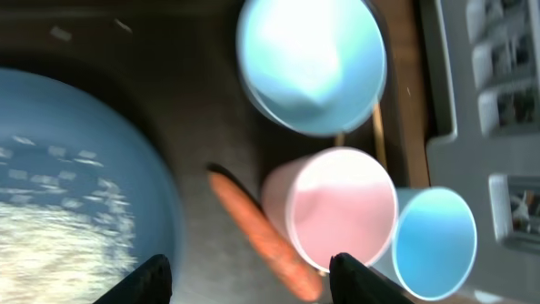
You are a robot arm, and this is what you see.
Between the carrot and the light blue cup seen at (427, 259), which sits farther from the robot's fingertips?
The light blue cup
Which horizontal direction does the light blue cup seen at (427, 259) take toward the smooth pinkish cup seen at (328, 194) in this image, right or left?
Left
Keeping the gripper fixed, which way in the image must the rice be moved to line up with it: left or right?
Right
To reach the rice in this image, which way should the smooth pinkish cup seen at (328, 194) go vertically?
Down
